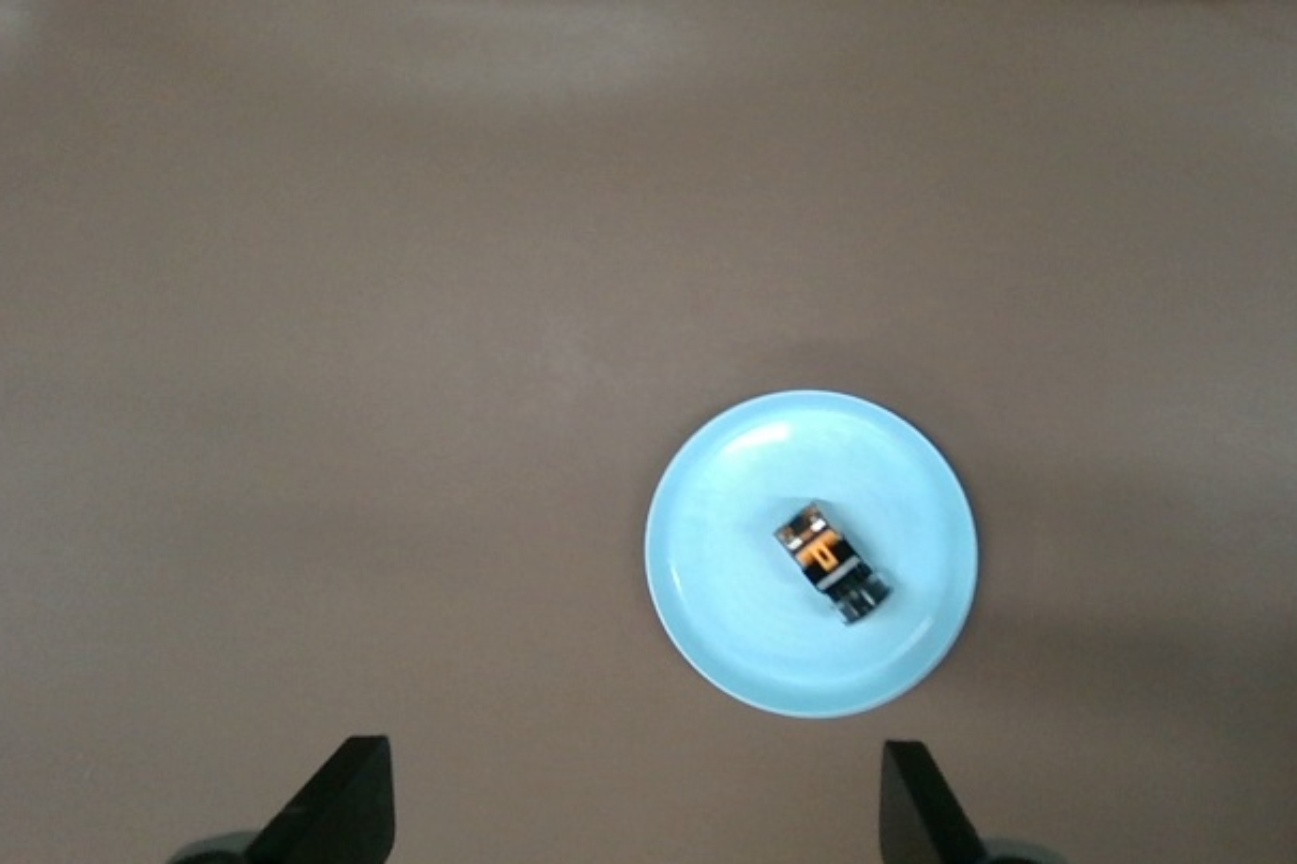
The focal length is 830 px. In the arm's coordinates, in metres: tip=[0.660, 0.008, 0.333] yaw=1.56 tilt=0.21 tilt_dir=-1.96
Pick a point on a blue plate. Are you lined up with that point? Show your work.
Blue plate: pixel (740, 612)
Spot straight below the gripper: (781, 572)
Error right in the picture: about -0.024 m
Error up in the picture: about -0.024 m
Picture right, in the arm's axes = (cos(yaw), sin(yaw)) = (cos(1.56), sin(1.56)) = (0.011, 1.000)
Picture up, in the arm's axes = (-sin(yaw), cos(yaw)) = (-1.000, 0.011)
Move = error right * picture right + error up * picture up = -0.024 * (0.011, 1.000) + (-0.024) * (-1.000, 0.011) = (0.024, -0.024) m
New position = tip + move = (0.660, 0.008) + (0.024, -0.024) = (0.684, -0.016) m
Length of the move = sqrt(0.024^2 + (-0.024)^2) = 0.034 m
Lined up (within 0.02 m)? 0.034 >= 0.02, so no
